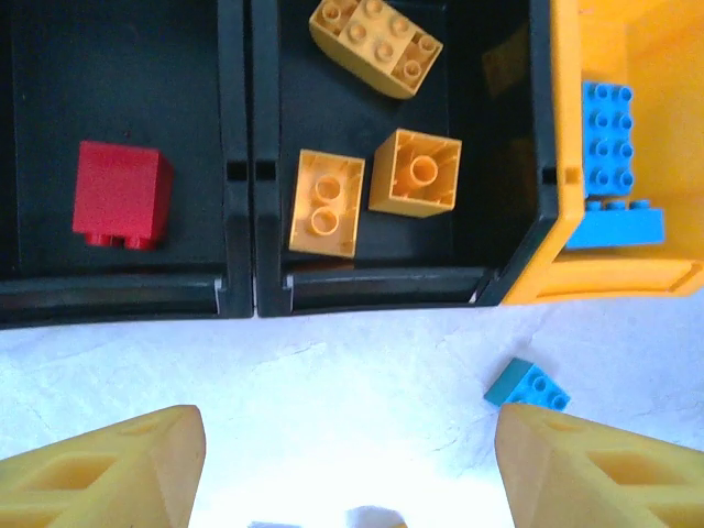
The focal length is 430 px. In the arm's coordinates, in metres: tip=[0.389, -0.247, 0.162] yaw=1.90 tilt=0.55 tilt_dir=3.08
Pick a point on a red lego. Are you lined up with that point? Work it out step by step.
Red lego: at (123, 187)
Spot straight below the gripper: (287, 346)
Gap right in the picture ≈ -0.073 m
Gap up in the picture ≈ 0.075 m
Picture right, in the arm's axes = (cos(yaw), sin(yaw)) = (cos(1.90), sin(1.90)) = (-0.323, 0.946)
Picture up, in the arm's axes = (-sin(yaw), cos(yaw)) = (-0.946, -0.323)
Move = gap right · picture right + gap up · picture up = -0.073 · (-0.323, 0.946) + 0.075 · (-0.946, -0.323) = (-0.047, -0.093) m
Goal = tip + move = (0.389, -0.247) + (-0.047, -0.093) = (0.342, -0.340) m
Distance to move = √((-0.047)² + (-0.093)²) = 0.104 m
Lined up (within 0.02 m)? 0.104 ≥ 0.02, so no
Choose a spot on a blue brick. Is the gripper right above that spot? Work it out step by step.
Blue brick: at (614, 226)
Spot straight below the gripper: (287, 346)
Gap right in the picture ≈ 0.169 m
Gap up in the picture ≈ 0.061 m
Picture right, in the arm's axes = (cos(yaw), sin(yaw)) = (cos(1.90), sin(1.90)) = (-0.323, 0.946)
Picture up, in the arm's axes = (-sin(yaw), cos(yaw)) = (-0.946, -0.323)
Move = gap right · picture right + gap up · picture up = 0.169 · (-0.323, 0.946) + 0.061 · (-0.946, -0.323) = (-0.112, 0.140) m
Goal = tip + move = (0.389, -0.247) + (-0.112, 0.140) = (0.277, -0.107) m
Distance to move = √((-0.112)² + 0.140²) = 0.179 m
Lined up (within 0.02 m)? 0.179 ≥ 0.02, so no
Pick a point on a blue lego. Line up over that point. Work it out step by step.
Blue lego: at (607, 120)
Spot straight below the gripper: (287, 346)
Gap right in the picture ≈ 0.176 m
Gap up in the picture ≈ 0.122 m
Picture right, in the arm's axes = (cos(yaw), sin(yaw)) = (cos(1.90), sin(1.90)) = (-0.323, 0.946)
Picture up, in the arm's axes = (-sin(yaw), cos(yaw)) = (-0.946, -0.323)
Move = gap right · picture right + gap up · picture up = 0.176 · (-0.323, 0.946) + 0.122 · (-0.946, -0.323) = (-0.172, 0.127) m
Goal = tip + move = (0.389, -0.247) + (-0.172, 0.127) = (0.217, -0.120) m
Distance to move = √((-0.172)² + 0.127²) = 0.214 m
Lined up to begin with (within 0.02 m)? 0.214 ≥ 0.02, so no
